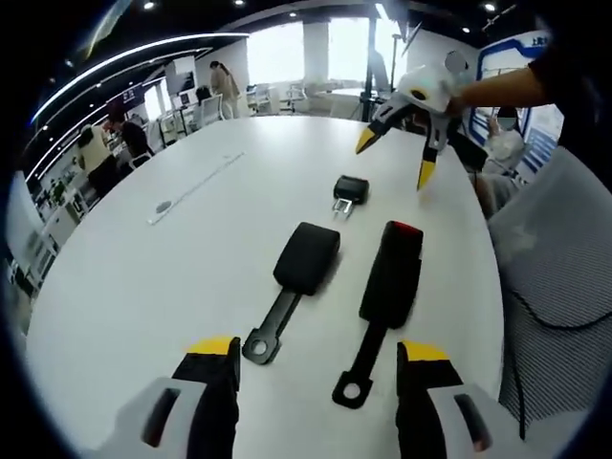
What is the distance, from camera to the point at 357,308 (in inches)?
7.62

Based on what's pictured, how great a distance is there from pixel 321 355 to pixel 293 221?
180 millimetres

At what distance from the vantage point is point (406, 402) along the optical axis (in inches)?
2.23

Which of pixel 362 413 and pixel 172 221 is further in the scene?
pixel 172 221

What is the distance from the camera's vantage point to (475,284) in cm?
20.1

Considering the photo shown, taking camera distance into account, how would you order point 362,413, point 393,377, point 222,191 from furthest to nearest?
1. point 222,191
2. point 393,377
3. point 362,413

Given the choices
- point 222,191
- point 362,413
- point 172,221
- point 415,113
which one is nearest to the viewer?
point 362,413

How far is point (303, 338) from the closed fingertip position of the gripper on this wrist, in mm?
66

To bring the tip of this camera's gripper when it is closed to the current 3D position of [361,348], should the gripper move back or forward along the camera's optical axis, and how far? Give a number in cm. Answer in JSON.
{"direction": "forward", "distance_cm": 4.4}

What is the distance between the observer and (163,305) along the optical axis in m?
0.19

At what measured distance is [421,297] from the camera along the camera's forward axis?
0.20 m

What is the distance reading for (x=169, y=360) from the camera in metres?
0.14

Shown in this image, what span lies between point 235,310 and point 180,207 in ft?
0.83

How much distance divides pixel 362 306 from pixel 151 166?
789mm

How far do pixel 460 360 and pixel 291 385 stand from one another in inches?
6.72

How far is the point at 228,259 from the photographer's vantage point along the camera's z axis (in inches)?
9.24

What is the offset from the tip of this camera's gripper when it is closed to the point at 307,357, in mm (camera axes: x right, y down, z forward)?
(-11, 42, 46)

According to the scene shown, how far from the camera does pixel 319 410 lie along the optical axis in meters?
0.13

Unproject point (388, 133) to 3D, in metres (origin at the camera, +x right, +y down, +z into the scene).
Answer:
(0.247, -0.377, 0.575)

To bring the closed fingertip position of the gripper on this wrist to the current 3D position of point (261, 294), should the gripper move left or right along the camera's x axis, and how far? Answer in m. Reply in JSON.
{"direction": "left", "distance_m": 0.061}

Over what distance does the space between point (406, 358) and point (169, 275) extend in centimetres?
27.4

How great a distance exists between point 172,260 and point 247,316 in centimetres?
14.8

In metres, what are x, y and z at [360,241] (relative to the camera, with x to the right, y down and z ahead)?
(0.057, -0.005, 0.254)

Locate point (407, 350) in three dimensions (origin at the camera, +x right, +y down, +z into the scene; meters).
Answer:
(0.048, 0.054, 0.086)

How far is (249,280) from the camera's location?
216mm

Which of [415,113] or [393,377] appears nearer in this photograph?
[393,377]

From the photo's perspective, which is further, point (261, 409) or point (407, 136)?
point (407, 136)
